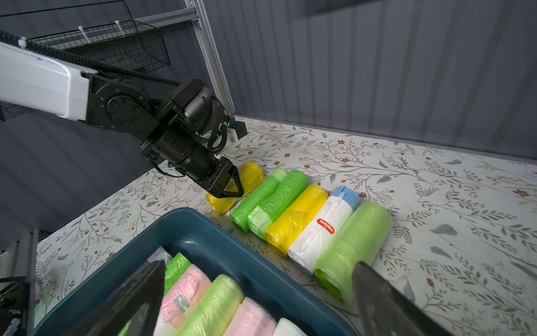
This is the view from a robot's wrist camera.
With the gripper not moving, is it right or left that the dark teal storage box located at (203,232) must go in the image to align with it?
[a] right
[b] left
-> a
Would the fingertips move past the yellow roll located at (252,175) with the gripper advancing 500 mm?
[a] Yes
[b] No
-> a
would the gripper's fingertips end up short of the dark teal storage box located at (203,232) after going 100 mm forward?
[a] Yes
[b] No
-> a
